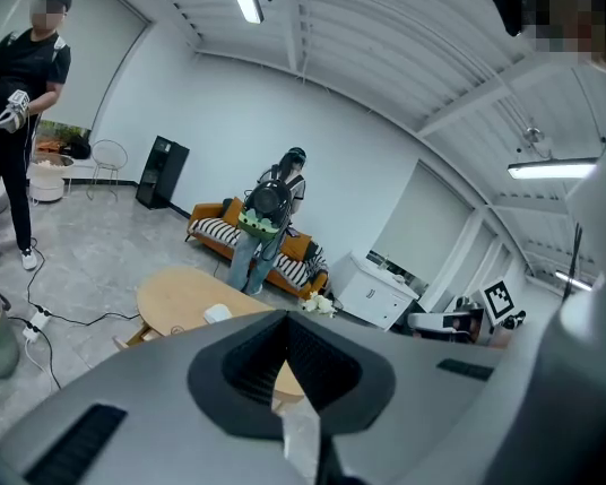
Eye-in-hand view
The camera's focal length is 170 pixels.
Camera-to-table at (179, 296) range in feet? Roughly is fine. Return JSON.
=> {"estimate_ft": 2}
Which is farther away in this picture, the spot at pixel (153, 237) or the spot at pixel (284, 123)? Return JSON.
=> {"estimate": "spot at pixel (284, 123)"}
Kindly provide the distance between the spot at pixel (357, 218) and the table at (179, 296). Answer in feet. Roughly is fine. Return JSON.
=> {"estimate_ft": 7}
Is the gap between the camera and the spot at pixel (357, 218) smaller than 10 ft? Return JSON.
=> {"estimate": true}
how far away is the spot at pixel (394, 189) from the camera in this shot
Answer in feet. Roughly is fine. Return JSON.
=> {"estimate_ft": 7}
